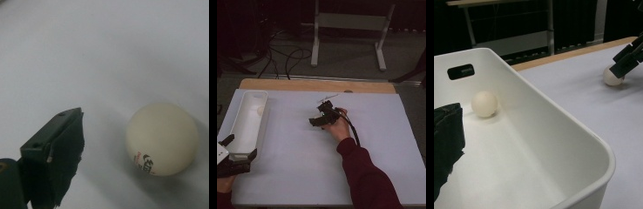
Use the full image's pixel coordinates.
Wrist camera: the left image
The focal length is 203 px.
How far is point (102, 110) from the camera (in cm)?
14.8
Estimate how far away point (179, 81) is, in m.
0.151
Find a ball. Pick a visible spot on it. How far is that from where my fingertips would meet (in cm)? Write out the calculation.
Where the fingertips would meet: pixel (151, 122), depth ~ 11.2 cm
Ball: pixel (162, 138), depth ~ 9.7 cm
Forward = object depth - fingertip depth = 9.7 - 11.2 = -1.5 cm
Right of the fingertips ~ 0.4 cm
Down from the fingertips ~ 0.7 cm
Straight-line distance = sqrt(forward**2 + right**2 + down**2) = sqrt((-1.5)**2 + 0.4**2 + 0.7**2) = 1.7 cm
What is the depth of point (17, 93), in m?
0.161
